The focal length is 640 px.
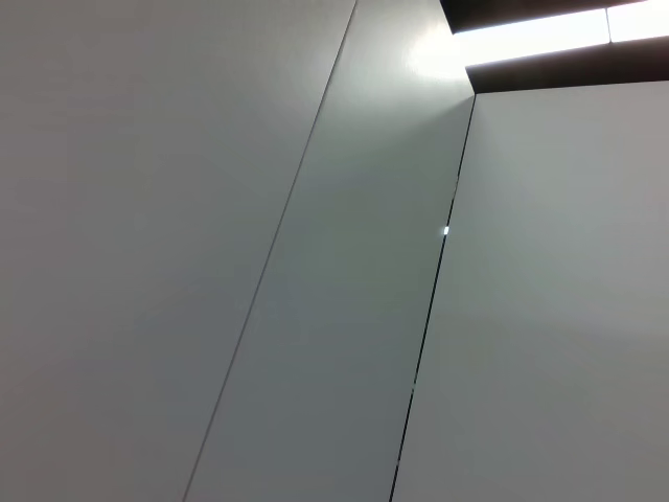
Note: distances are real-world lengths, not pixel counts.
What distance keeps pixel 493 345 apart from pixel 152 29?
64.0 cm

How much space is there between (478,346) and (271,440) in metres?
0.402

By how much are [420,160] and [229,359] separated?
48.2 cm

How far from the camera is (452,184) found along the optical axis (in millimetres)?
1043

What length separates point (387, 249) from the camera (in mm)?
833

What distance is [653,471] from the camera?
2.444ft

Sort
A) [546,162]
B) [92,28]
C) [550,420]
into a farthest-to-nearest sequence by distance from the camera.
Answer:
[546,162] → [550,420] → [92,28]

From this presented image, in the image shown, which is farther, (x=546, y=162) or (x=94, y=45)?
(x=546, y=162)

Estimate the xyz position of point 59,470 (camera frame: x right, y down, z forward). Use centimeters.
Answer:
(-17.3, 13.9, 41.4)

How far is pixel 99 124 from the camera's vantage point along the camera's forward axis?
16.93 inches

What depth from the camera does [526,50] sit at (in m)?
2.679

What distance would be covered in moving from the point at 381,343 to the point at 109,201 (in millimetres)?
471

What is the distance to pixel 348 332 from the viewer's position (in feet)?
2.456

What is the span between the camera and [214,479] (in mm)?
550

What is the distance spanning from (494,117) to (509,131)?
4.4 cm

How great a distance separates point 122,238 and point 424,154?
57.7cm

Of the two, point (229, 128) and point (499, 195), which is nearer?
point (229, 128)

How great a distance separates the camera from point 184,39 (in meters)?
0.495

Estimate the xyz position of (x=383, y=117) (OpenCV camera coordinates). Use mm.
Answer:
(70, -172, 806)

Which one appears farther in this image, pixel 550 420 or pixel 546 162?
pixel 546 162

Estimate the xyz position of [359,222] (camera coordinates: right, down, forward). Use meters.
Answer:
(0.038, -0.038, 0.762)

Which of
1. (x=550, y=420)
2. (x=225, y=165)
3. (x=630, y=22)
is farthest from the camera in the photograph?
(x=630, y=22)

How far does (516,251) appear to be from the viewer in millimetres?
962
